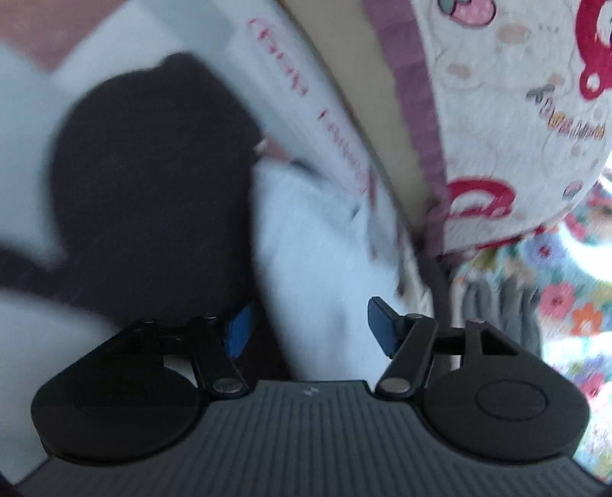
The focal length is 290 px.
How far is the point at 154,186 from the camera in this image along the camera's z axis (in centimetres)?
10.6

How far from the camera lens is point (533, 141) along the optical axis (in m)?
0.359

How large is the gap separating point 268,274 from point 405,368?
3.94 inches

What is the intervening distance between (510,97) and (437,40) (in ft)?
0.477

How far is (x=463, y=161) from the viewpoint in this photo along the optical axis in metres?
0.437

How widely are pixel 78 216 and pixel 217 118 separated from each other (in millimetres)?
92

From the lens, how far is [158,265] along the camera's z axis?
10.5 centimetres

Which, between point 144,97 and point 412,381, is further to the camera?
point 144,97

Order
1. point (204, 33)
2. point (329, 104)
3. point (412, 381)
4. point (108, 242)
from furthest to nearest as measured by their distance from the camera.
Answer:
point (329, 104)
point (204, 33)
point (108, 242)
point (412, 381)

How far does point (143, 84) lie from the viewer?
98mm

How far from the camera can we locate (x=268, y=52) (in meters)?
0.192

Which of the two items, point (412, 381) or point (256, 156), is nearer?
point (412, 381)

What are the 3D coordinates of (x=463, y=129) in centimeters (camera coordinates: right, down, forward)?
(22.9, -16.0, 37.1)

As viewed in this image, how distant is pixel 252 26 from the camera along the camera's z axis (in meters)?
0.173

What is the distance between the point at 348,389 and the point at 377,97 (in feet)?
1.238

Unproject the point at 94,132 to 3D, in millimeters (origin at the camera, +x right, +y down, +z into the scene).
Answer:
(-82, -39, 80)

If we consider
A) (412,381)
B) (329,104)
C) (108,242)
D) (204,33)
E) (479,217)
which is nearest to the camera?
(412,381)

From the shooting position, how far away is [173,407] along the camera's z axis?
0.163ft

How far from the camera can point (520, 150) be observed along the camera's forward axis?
0.384 metres

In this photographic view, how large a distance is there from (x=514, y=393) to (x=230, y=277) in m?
0.131

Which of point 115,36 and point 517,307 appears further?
point 517,307

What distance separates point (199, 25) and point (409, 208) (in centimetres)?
55.5

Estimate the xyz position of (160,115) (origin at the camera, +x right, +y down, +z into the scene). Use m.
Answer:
(-0.069, -0.054, 0.108)
